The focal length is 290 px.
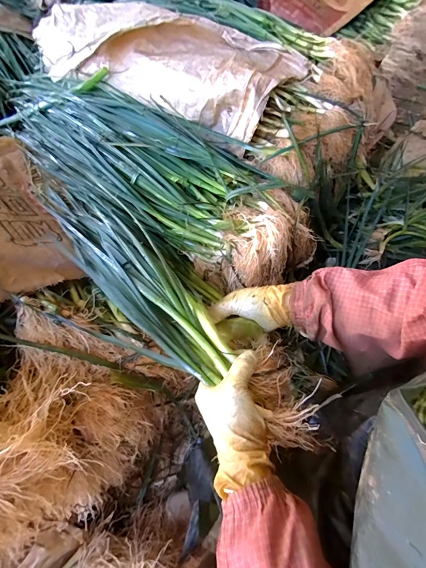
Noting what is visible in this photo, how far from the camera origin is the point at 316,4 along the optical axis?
4.119 ft

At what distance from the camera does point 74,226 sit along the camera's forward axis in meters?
0.562

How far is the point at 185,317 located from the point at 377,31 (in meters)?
1.599

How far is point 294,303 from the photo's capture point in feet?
1.272

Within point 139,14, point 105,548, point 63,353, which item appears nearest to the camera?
point 63,353

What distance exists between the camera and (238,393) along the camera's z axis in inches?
12.12

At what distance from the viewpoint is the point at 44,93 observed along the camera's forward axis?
68.3 cm

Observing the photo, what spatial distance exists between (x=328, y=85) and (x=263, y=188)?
251 millimetres

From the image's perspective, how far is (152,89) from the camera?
1.884ft

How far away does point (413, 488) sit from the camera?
154 millimetres

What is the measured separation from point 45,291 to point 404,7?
68.36 inches

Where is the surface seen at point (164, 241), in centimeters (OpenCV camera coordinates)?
(-9.7, -8.4, 58.1)

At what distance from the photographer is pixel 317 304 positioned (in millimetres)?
358

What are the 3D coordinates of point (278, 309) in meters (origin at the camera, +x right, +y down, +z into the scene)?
(0.089, 0.034, 0.401)

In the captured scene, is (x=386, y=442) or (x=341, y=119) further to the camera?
(x=341, y=119)

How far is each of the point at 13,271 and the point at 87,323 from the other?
13.3 centimetres

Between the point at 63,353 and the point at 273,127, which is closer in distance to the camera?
the point at 63,353

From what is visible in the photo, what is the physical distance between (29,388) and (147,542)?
0.346 metres

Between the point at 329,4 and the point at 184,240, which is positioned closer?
the point at 184,240

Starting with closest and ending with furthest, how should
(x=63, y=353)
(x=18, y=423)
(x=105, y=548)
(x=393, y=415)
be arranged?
1. (x=393, y=415)
2. (x=18, y=423)
3. (x=63, y=353)
4. (x=105, y=548)

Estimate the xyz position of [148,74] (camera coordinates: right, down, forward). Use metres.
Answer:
(-0.124, -0.404, 0.565)

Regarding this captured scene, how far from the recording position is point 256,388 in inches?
14.05

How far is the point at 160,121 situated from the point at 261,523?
62.6 cm
